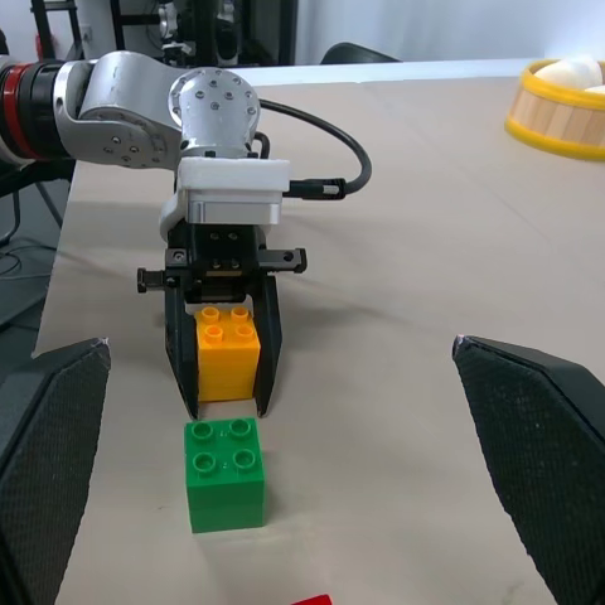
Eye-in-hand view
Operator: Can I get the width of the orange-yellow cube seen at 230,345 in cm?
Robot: 2.9 cm
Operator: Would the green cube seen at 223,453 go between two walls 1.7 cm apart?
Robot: No
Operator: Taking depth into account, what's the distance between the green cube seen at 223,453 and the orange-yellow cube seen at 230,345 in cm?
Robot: 6.0 cm
